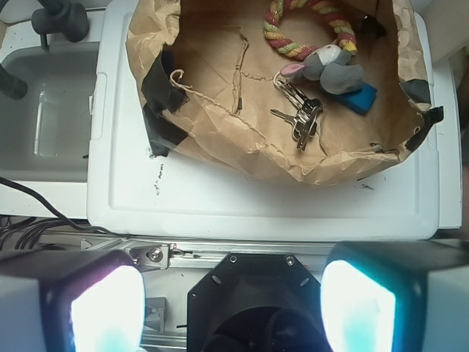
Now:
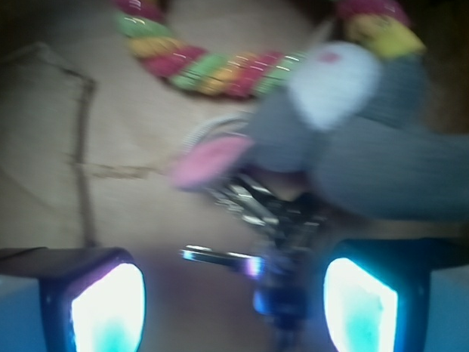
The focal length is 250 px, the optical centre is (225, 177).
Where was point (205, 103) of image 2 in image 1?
[287, 60]
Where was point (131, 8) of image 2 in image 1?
[270, 21]
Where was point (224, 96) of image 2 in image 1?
[293, 58]
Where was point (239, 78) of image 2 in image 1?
[301, 52]
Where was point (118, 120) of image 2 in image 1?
[255, 59]
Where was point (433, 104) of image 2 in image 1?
[371, 76]
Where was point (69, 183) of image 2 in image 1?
[234, 76]
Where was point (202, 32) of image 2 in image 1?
[290, 35]
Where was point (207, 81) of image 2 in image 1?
[290, 51]
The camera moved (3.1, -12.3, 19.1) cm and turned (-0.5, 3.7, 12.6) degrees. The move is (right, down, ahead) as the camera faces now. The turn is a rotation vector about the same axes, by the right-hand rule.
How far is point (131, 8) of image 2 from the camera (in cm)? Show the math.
Same point in image 1: (270, 21)
Lens distortion: too large to triangulate
Depth ≈ 9.2 cm
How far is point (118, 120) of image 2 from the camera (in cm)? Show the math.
Same point in image 1: (255, 59)
Lens distortion: small
Without the rotation = (255, 59) rotated by (0.5, -3.7, -12.6) degrees = (212, 55)
Parallax in x = 212 − 118 = 94 px
Pixels from centre = 212 − 225 = -13 px
Depth = (focal length × move right − pixels from centre × move ahead) / parallax = (250 × 3.1 − (-13) × 19.1) / 94 = (775 − (-248.3)) / 94 = 1023.3 / 94 = 10.9 cm
